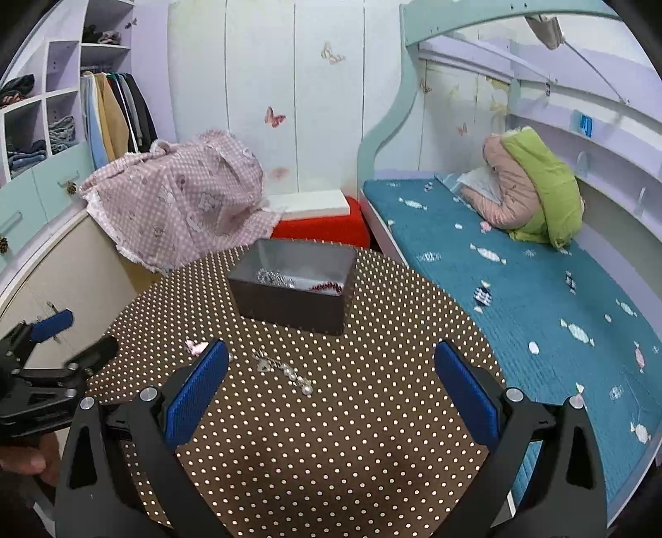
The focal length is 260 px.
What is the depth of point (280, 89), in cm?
116.3
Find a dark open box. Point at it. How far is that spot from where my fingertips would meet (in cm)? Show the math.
Where the fingertips would meet: at (333, 339), depth ≈ 12.9 cm
Dark open box: at (289, 290), depth ≈ 27.1 cm
Forward = object depth − fingertip depth = 27.1 − 12.9 = 14.2 cm
Right of the fingertips ≈ -4.5 cm
Down from the fingertips ≈ -1.4 cm
Total distance = √(forward² + right² + down²) = √(14.2² + (-4.5)² + (-1.4)²) = 15.0 cm
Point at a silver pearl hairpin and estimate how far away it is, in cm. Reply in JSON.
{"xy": [285, 371], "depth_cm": 25.4}
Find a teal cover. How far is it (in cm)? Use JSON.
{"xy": [538, 311], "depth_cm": 64.2}
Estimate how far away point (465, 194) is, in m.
1.276
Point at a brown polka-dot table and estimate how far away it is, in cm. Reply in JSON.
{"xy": [331, 435], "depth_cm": 20.3}
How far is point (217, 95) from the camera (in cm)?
111.5
